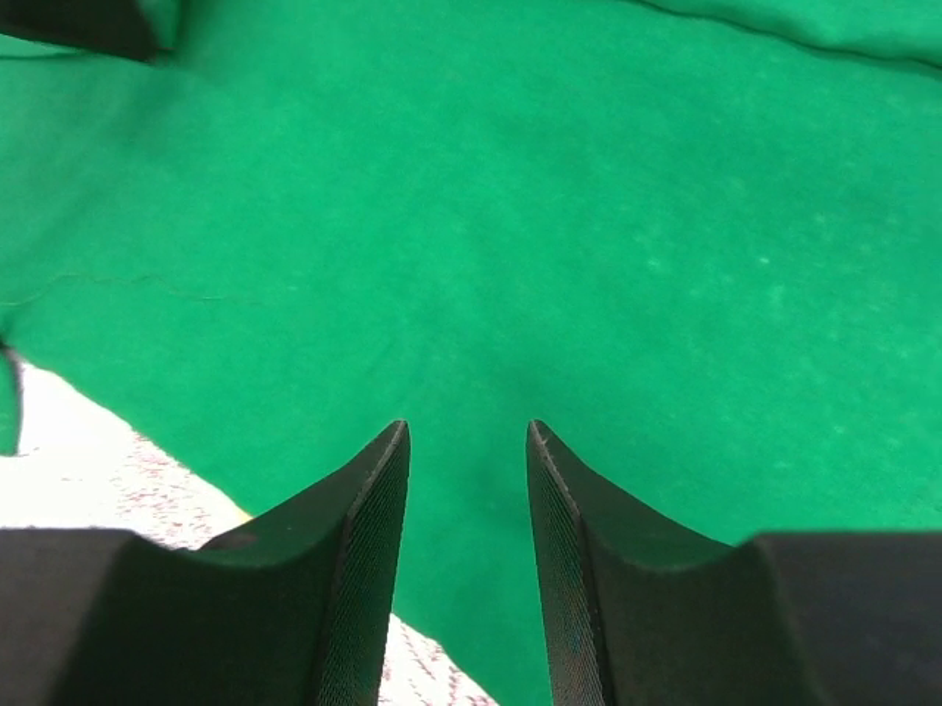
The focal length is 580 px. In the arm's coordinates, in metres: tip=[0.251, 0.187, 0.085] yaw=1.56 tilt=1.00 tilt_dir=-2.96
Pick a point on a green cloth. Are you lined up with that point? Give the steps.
Green cloth: at (639, 227)
Going straight down, the gripper lands at: (522, 428)
Offset right in the picture: about 0.044 m
Offset up in the picture: about 0.072 m
Picture right, in the arm's axes = (cos(yaw), sin(yaw)) = (cos(1.56), sin(1.56)) = (0.011, 1.000)
Picture up, in the arm's axes = (-sin(yaw), cos(yaw)) = (-1.000, 0.011)
Move = offset right * picture right + offset up * picture up = 0.044 * (0.011, 1.000) + 0.072 * (-1.000, 0.011) = (-0.072, 0.045) m
New position = tip + move = (0.251, 0.187) + (-0.072, 0.045) = (0.179, 0.232) m
Length of the move = sqrt((-0.072)^2 + 0.045^2) = 0.085 m
Lined up (within 0.02 m)? 0.085 >= 0.02, so no
